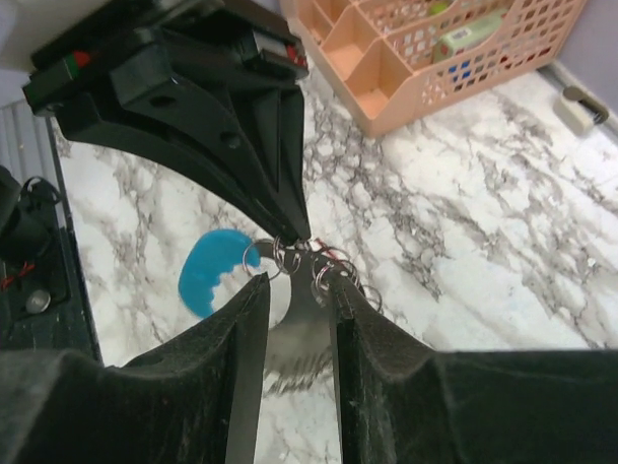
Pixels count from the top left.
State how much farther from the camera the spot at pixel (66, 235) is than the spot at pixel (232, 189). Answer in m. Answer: 0.365 m.
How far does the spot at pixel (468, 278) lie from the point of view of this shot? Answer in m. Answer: 0.461 m.
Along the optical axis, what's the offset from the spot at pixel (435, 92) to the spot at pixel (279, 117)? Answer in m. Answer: -0.353 m.
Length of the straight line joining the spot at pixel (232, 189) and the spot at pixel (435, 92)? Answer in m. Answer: 0.449 m.
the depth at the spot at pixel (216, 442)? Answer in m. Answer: 0.070 m.
